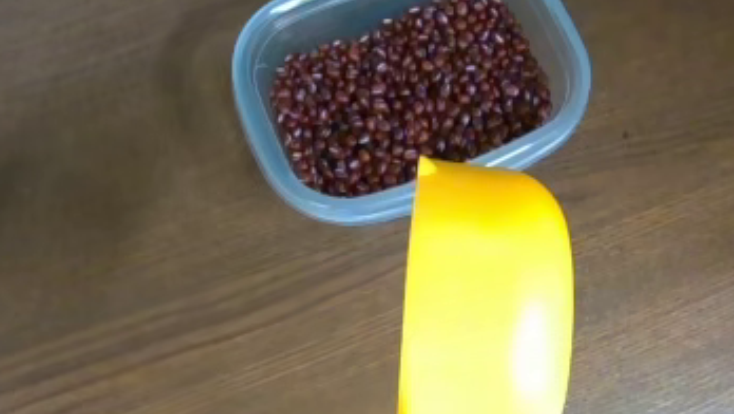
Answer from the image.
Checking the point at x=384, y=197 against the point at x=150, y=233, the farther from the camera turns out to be the point at x=150, y=233.
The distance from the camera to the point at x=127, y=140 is 38.9 cm.
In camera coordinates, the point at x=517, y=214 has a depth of 10.4 cm.
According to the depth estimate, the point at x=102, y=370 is 35.3 cm from the camera.
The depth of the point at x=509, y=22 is 35.5 cm.
